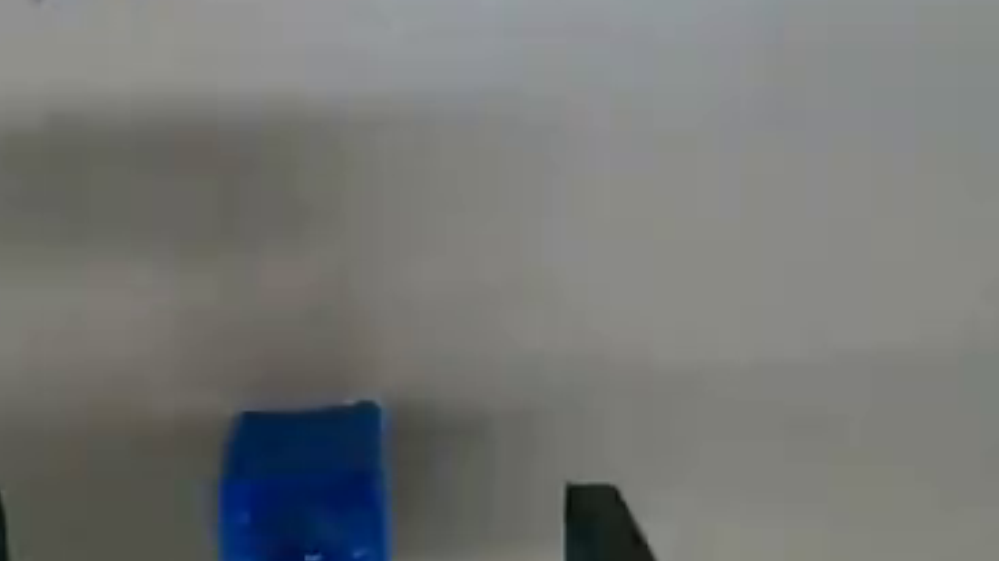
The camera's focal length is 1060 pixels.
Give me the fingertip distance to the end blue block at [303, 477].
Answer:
36mm
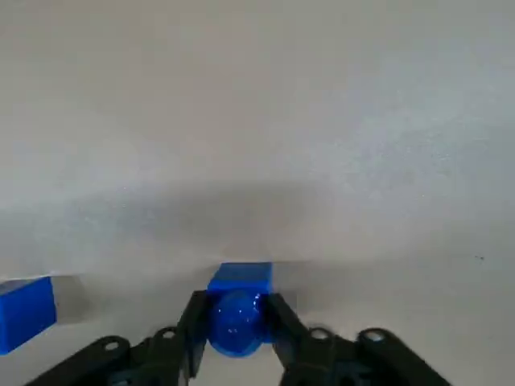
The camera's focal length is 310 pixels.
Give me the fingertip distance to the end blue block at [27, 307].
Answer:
127mm
